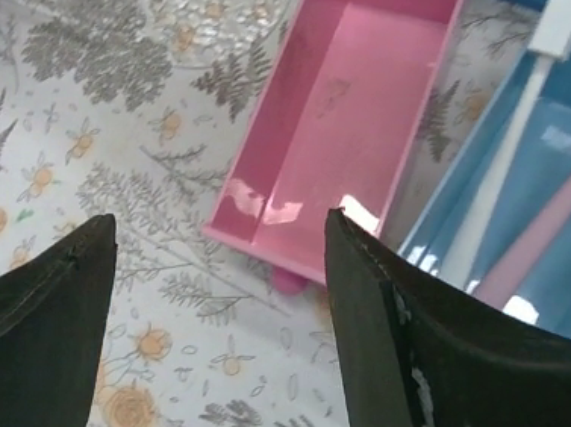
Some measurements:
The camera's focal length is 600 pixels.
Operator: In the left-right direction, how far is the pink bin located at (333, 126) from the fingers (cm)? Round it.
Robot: 6cm to the right.
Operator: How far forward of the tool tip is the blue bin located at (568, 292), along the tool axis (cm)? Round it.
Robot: 5cm.
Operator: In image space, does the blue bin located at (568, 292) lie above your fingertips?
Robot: No.
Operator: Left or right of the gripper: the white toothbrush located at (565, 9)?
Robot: Right.
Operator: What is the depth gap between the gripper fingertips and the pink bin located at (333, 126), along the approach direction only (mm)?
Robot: 150mm.
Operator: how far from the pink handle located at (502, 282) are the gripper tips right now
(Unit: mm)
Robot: 182mm.
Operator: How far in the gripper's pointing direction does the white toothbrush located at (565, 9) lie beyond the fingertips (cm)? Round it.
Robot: 11cm.
